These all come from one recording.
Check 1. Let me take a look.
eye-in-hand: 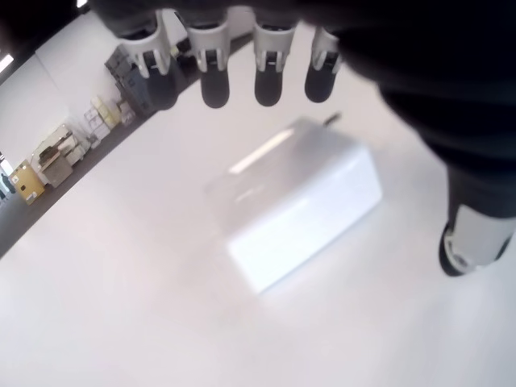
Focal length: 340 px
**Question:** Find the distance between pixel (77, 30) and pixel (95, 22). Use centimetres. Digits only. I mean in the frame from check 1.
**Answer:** 32

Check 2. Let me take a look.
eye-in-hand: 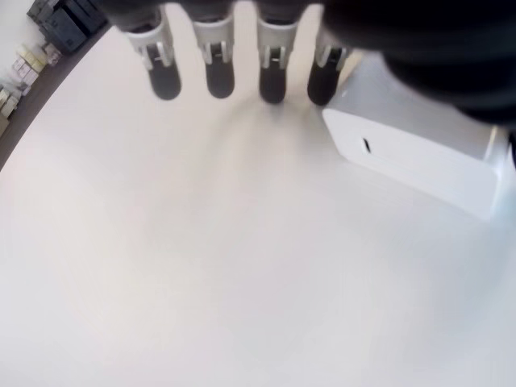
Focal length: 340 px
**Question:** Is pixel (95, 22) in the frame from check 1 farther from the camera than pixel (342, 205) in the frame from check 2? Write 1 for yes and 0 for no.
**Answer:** 1

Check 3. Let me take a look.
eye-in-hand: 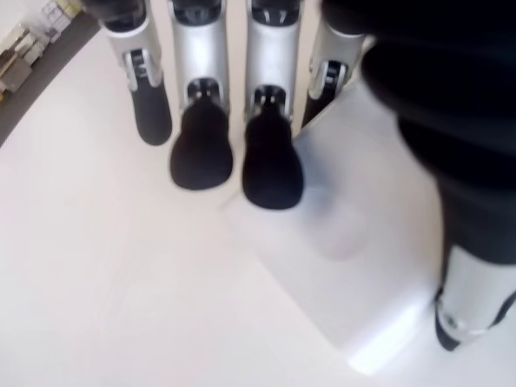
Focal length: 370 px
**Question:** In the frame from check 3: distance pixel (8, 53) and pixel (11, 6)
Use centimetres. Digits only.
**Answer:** 71

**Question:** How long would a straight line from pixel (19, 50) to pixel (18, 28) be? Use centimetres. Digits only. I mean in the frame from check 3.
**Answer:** 35

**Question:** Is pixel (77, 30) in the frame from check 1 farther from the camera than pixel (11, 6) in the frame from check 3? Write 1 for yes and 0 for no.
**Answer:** 1

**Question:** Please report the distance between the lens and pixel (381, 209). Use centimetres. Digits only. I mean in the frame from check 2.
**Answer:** 15

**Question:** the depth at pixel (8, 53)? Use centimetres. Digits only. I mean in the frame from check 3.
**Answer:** 371

